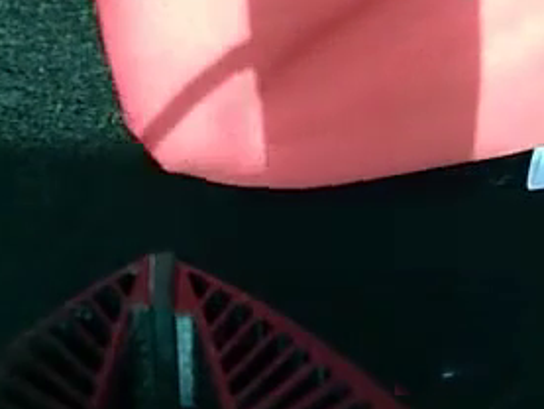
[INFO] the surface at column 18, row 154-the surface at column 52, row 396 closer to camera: the surface at column 52, row 396
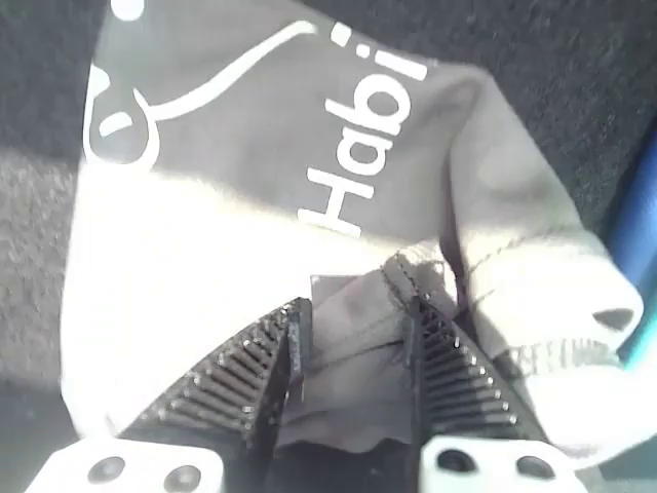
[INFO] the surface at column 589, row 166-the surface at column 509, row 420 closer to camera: the surface at column 509, row 420
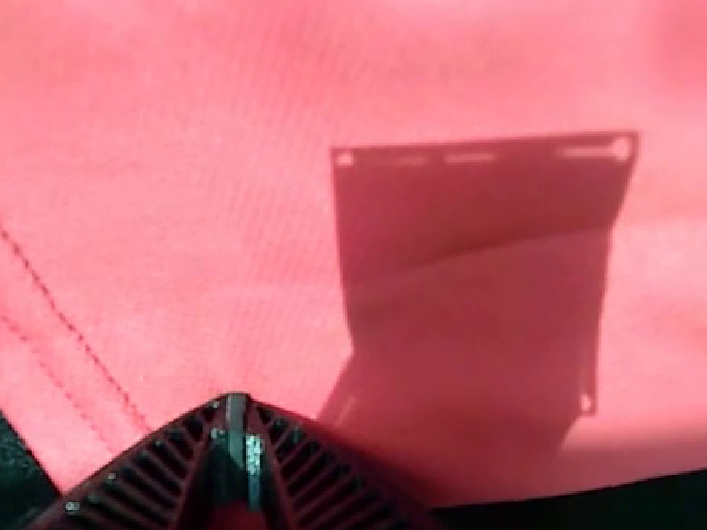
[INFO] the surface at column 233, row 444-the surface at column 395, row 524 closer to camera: the surface at column 395, row 524
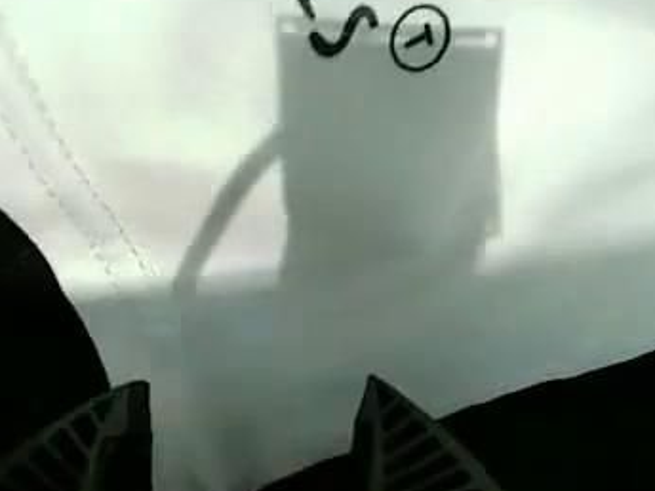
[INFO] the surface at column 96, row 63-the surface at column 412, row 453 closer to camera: the surface at column 412, row 453
